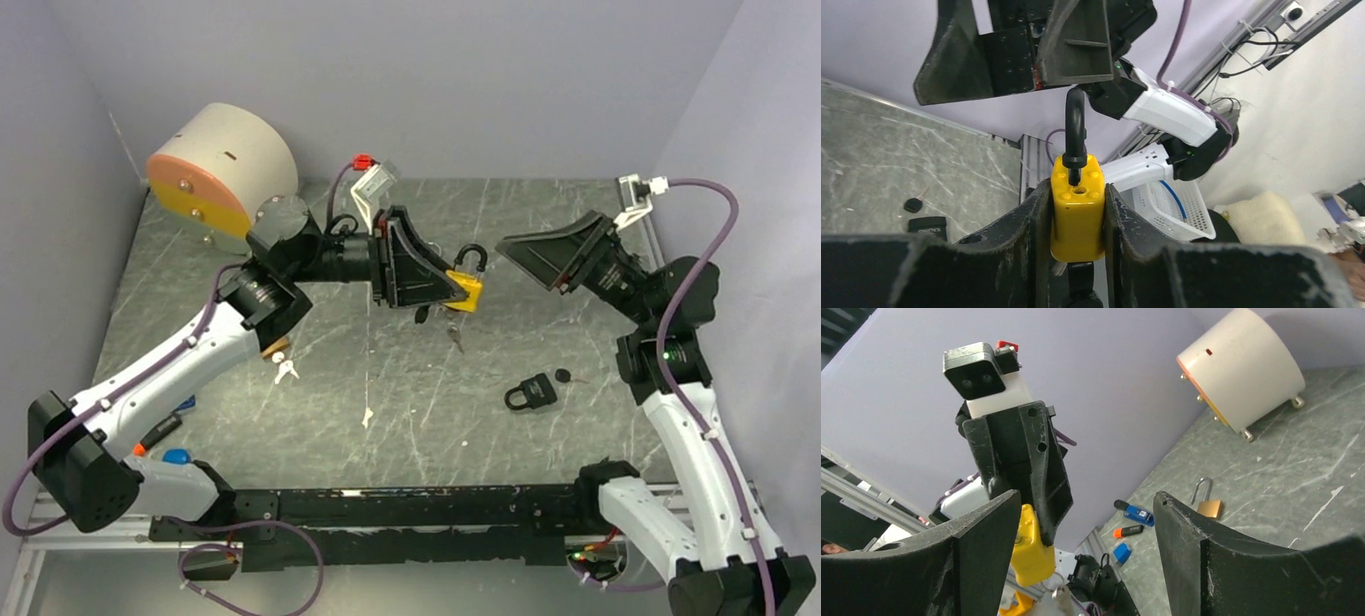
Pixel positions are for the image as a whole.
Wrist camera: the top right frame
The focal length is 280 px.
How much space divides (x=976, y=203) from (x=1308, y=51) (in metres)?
1.19

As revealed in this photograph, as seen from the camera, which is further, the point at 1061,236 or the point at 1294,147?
the point at 1294,147

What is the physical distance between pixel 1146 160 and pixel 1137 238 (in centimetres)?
43.4

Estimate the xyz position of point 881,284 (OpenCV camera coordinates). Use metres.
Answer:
(-0.024, 0.015, 0.031)

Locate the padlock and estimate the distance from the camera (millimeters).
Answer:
[1077, 209], 117 millimeters

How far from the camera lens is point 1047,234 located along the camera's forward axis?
0.11 meters

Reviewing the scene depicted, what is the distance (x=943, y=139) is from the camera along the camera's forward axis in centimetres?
62.6

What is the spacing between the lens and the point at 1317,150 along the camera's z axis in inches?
58.85

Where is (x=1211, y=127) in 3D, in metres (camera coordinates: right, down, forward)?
(0.189, -0.046, 0.438)

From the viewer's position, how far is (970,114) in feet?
2.36

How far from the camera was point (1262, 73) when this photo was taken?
100.7cm

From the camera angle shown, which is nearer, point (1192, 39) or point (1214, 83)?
point (1192, 39)

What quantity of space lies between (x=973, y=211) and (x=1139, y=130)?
0.50 metres

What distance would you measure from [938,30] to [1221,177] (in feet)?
5.19

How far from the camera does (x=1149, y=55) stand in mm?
654

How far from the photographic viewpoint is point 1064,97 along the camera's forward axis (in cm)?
72.5

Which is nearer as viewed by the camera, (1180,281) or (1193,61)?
(1180,281)

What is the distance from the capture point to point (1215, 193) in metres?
1.64
